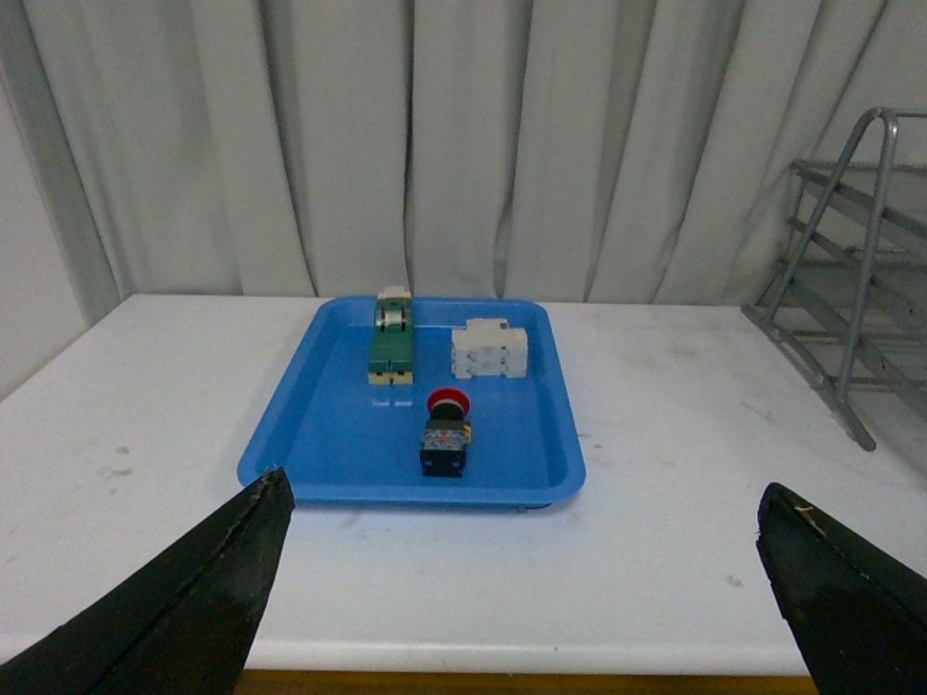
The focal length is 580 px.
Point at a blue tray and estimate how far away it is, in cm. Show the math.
Position in the image: (339, 435)
Edges: (274, 396), (570, 403)
Size in the image = sqrt((570 - 274)**2 + (403 - 396)**2) = 296 px
Real size ~ 26.1 cm
Distance from the camera = focal length * real size / size in the image = 580 * 26.1 / 296 = 51.1 cm
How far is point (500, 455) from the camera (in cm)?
49.7
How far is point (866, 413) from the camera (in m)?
0.556
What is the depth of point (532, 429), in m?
0.529
